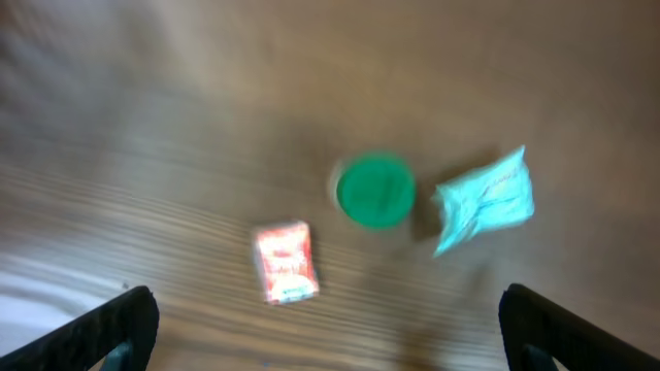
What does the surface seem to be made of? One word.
Wood

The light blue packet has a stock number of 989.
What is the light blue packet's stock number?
The light blue packet's stock number is 989.

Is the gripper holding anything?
No, nothing

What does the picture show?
A blurry view from above of a brown wood-look surface with a round green-topped item, a light blue packet and a small red and white item, with two dark gripper fingers at the lower edges.

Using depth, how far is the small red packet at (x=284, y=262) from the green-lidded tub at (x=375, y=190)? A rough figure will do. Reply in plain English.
Straight-line distance, the small red packet at (x=284, y=262) to the green-lidded tub at (x=375, y=190): 117 millimetres.

